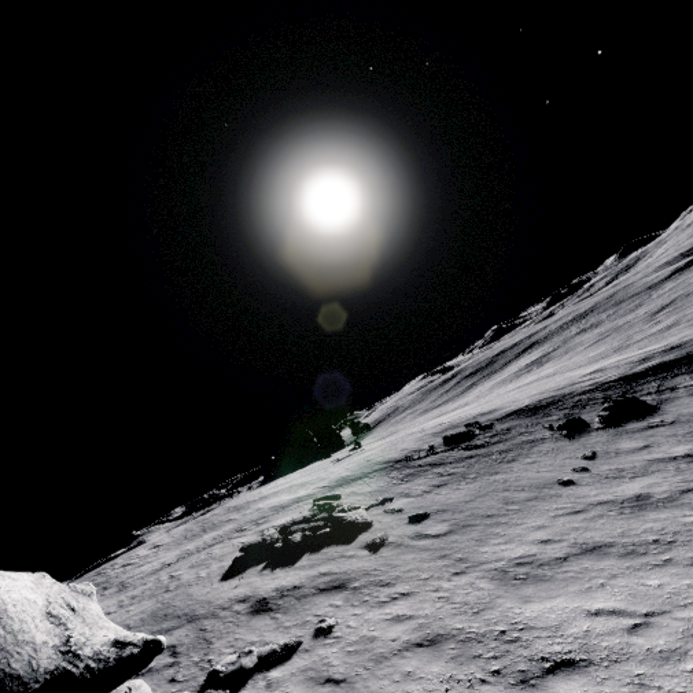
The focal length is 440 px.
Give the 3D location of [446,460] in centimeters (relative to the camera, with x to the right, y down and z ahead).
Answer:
(512, 592, 2269)

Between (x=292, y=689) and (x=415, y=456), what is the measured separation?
19.9m

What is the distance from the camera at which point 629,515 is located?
1083 centimetres

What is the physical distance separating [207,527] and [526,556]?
24.6 m

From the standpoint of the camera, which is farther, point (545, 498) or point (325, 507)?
point (325, 507)

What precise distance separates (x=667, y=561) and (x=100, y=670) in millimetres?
10003

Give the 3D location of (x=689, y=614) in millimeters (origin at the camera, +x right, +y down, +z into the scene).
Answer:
(4933, 3874, 6464)

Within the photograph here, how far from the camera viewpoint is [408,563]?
38.1ft

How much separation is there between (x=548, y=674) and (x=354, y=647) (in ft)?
11.5

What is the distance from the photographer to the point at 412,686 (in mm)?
6521

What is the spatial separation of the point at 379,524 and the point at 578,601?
8.53 metres

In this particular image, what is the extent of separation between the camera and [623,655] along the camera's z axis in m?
5.98

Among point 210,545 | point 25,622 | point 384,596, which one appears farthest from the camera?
point 210,545

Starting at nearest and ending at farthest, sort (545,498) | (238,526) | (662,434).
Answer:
1. (545,498)
2. (662,434)
3. (238,526)

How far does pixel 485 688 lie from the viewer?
6.07 metres

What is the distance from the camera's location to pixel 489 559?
10455 millimetres

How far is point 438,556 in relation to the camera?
1154 centimetres

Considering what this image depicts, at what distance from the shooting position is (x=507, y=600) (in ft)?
27.2

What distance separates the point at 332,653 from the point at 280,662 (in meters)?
1.07

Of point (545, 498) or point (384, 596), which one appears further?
point (545, 498)

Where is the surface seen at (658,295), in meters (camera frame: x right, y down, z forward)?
(43.68, -6.94, 63.25)

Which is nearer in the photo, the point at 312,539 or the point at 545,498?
the point at 545,498

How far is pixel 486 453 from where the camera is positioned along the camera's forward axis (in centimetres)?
2169
